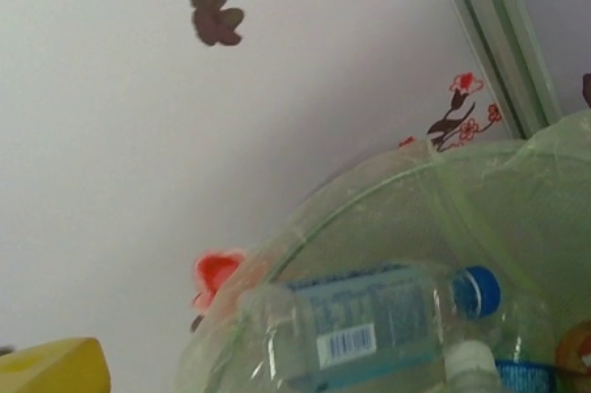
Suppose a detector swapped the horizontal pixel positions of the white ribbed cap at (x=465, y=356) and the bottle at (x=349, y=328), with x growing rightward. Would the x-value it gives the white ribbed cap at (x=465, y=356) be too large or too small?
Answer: too small
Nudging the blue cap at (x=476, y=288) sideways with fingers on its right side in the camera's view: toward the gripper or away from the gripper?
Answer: toward the gripper
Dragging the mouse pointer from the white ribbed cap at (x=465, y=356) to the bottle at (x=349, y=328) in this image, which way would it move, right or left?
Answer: left
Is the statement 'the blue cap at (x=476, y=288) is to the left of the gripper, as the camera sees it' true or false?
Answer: false
